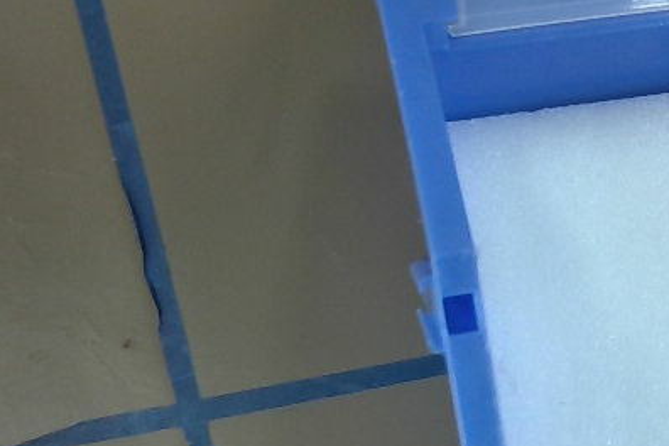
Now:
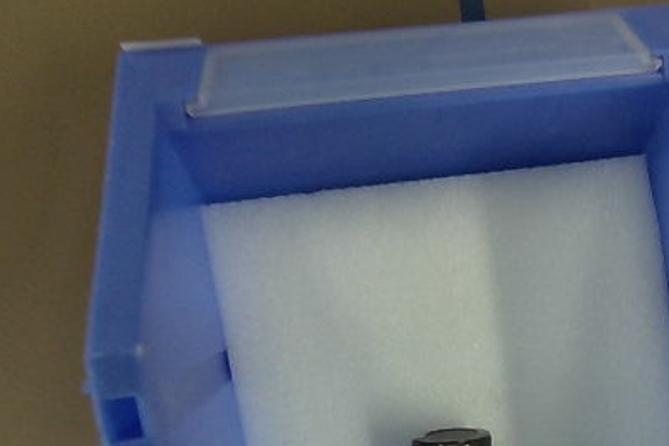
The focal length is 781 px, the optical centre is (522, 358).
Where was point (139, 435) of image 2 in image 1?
[474, 328]
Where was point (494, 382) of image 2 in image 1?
out of view
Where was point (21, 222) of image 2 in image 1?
[265, 138]
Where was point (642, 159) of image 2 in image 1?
out of view
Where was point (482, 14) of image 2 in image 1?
out of view
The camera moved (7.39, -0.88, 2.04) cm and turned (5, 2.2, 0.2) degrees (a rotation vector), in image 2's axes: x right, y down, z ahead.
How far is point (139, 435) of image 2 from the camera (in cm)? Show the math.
Same point in image 1: (474, 328)
Lens distortion: small
Corrected for the turn = (474, 328) rotated by (-5, -2.2, -0.2) degrees = (444, 396)
Parallax in x = 444 − 139 = 305 px
Pixels from centre = 444 − 522 = -78 px
Depth = (focal length × move right − pixels from centre × move ahead) / parallax = (781 × 7.39 − (-78) × 2.04) / 305 = (5771.59 − (-159.12)) / 305 = 5930.71 / 305 = 19.4 cm
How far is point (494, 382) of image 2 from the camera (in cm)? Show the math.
Same point in image 1: out of view, so can't triangulate
Depth by eye ≈ 32.6 cm
